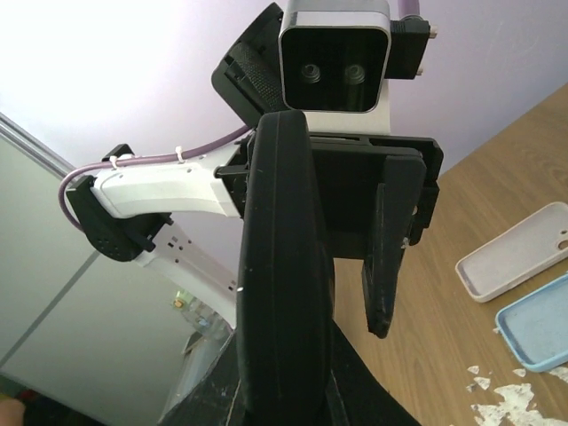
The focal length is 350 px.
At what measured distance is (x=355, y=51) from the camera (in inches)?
5.43

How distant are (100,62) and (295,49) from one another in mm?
658

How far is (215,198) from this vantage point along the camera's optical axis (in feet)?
1.07

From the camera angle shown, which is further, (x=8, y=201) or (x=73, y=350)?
(x=73, y=350)

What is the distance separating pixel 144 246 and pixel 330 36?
377 mm

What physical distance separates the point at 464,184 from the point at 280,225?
0.62 m

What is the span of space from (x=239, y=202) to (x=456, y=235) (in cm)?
38.3

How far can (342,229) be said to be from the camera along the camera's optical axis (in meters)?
0.19

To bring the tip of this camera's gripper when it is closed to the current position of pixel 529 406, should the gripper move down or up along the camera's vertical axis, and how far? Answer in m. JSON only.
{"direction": "down", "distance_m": 0.147}

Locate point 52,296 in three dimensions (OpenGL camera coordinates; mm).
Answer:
(-702, -249, -1037)

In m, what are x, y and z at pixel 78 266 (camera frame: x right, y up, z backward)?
(-0.585, -0.148, -0.974)

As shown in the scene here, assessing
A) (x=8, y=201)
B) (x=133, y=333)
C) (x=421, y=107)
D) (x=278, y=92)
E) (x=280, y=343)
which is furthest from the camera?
(x=133, y=333)

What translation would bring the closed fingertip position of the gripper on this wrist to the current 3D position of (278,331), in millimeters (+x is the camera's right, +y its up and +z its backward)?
(-2, 15, 43)

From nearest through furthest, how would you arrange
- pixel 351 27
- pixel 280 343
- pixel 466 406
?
pixel 280 343
pixel 351 27
pixel 466 406

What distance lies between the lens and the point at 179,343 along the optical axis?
3.649ft

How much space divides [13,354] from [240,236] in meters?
0.99

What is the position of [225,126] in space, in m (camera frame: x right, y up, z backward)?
(-0.121, 0.178, -0.704)

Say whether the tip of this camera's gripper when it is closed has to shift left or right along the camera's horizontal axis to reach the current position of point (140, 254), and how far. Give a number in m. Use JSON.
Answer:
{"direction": "left", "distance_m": 0.188}

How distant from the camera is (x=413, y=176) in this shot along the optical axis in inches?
6.00

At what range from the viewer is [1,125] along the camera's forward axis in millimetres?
711

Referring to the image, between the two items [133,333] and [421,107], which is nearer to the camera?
[421,107]

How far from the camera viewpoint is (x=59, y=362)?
119.4cm

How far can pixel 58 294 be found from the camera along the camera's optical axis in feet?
3.37

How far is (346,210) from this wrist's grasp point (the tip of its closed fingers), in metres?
0.10

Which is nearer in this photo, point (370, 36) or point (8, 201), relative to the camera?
point (370, 36)

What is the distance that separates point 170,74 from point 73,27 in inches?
7.26

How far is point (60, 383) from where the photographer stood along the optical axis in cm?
125.4
